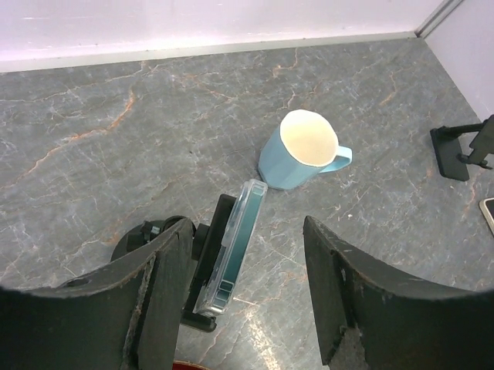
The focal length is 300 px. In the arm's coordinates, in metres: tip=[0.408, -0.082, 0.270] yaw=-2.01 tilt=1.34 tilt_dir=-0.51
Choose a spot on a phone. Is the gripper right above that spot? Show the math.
Phone: at (232, 258)
Going straight down, the gripper lands at: (242, 230)
Offset right in the picture: about -0.004 m
Offset up in the picture: about -0.015 m
Picture right, in the arm's axes = (cos(yaw), sin(yaw)) = (cos(-2.01), sin(-2.01)) = (-0.425, -0.905)
Picture up, in the arm's axes = (-sin(yaw), cos(yaw)) = (0.905, -0.425)
Move = offset right * picture right + offset up * picture up = -0.004 * (-0.425, -0.905) + (-0.015) * (0.905, -0.425) = (-0.012, 0.010) m
Target = tip + move = (0.408, -0.082) + (-0.012, 0.010) = (0.396, -0.072) m
Length of the move = sqrt((-0.012)^2 + 0.010^2) = 0.016 m
Lined up (within 0.02 m)? 0.016 < 0.02, so yes
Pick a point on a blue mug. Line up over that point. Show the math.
Blue mug: at (302, 150)
Going straight down, the gripper lands at: (242, 230)
Offset right in the picture: about 0.113 m
Offset up in the picture: about 0.155 m
Picture right, in the arm's axes = (cos(yaw), sin(yaw)) = (cos(-2.01), sin(-2.01)) = (-0.425, -0.905)
Picture up, in the arm's axes = (-sin(yaw), cos(yaw)) = (0.905, -0.425)
Move = offset right * picture right + offset up * picture up = 0.113 * (-0.425, -0.905) + 0.155 * (0.905, -0.425) = (0.092, -0.168) m
Target = tip + move = (0.408, -0.082) + (0.092, -0.168) = (0.500, -0.250) m
Length of the move = sqrt(0.092^2 + (-0.168)^2) = 0.192 m
Lined up to begin with (within 0.02 m)? 0.192 >= 0.02, so no
